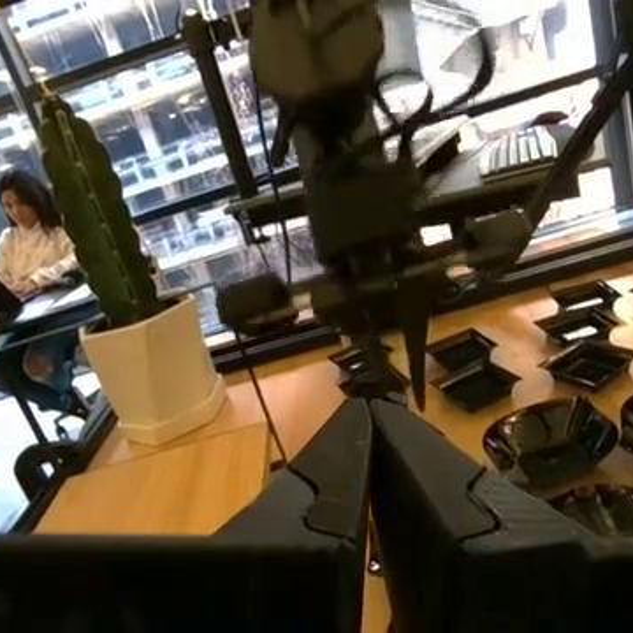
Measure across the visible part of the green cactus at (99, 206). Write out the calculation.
True size ≈ 6.3 cm
Opposite edges: (64, 219), (122, 198)
Size in the image = √((122 - 64)² + (219 - 198)²) = 62 px
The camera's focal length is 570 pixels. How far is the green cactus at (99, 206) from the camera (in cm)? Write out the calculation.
Distance = focal length · true size / size in the image = 570 · 6.3 / 62 = 57.9 cm
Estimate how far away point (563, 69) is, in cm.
308.0
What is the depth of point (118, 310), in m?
0.618
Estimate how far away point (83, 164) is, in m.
0.578
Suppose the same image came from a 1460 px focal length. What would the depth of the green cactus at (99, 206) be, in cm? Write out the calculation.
Distance = focal length · true size / size in the image = 1460 · 6.3 / 62 = 148.4 cm
